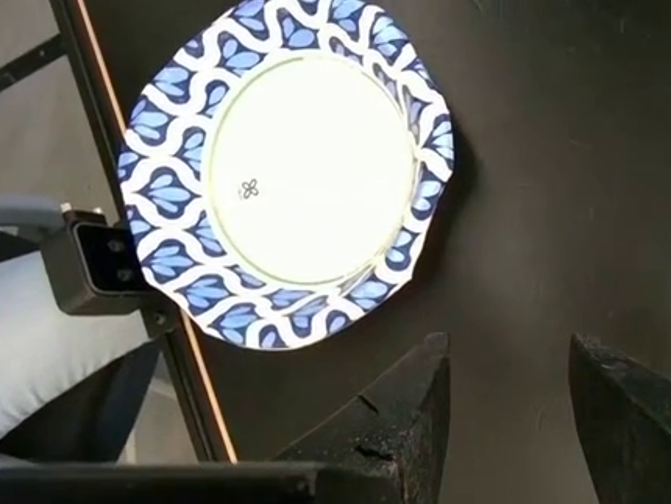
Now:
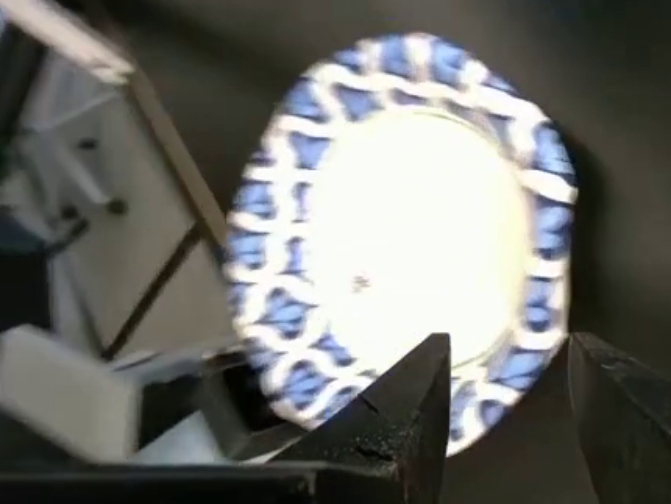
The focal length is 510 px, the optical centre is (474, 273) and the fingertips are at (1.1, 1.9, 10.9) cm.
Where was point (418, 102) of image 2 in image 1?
[351, 57]
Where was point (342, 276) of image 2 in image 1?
[233, 178]
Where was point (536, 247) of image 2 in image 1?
[411, 206]
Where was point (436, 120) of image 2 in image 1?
[361, 78]
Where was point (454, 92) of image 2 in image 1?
[384, 63]
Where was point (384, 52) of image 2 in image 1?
[335, 4]
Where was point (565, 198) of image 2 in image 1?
[442, 177]
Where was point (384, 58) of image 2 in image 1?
[333, 8]
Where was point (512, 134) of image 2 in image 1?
[421, 116]
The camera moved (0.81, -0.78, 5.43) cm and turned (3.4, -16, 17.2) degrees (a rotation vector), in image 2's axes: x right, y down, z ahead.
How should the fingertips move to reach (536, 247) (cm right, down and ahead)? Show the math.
Same point in image 1: (411, 206)
Lens distortion: small, but the point shifts too little to triangulate reliably
Depth by eye ≈ 18.8 cm
Right of the camera = (x - centre x) × depth / focal length = (536 - 474) × 18.8 / 510 = 2.3 cm
Down from the camera = (y - centre y) × depth / focal length = (247 - 273) × 18.8 / 510 = -1.0 cm
From the fingertips = (right, down, depth) - fingertips = (2.3, -1.0, 18.8) - (1.1, 1.9, 10.9) = (1.2, -2.9, 7.9) cm
Between the fingers? no
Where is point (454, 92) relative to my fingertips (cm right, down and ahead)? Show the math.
Same point in image 1: (384, 63)
Lens distortion: small
Without the rotation = (384, 63) rotated by (-3.4, 16, -17.2) degrees = (475, 115)
Shift in y = 115 - 92 = 23 px
Pixels from centre = 115 - 273 = -158 px
Depth = (focal length × move down - pixels from centre × move ahead) / shift = (510 × (-0.78) - (-158) × 5.43) / 23 = (-397.8 - (-857.94)) / 23 = 460.14 / 23 = 20.0 cm
Right of the camera = (x - centre x) × depth / focal length = (454 - 474) × 20.0 / 510 = -0.8 cm
Down from the camera = (y - centre y) × depth / focal length = (92 - 273) × 20.0 / 510 = -7.1 cm
From the fingertips = (right, down, depth) - fingertips = (-0.8, -7.1, 20.0) - (1.1, 1.9, 10.9) = (-1.9, -9.0, 9.1) cm
Between the fingers? no
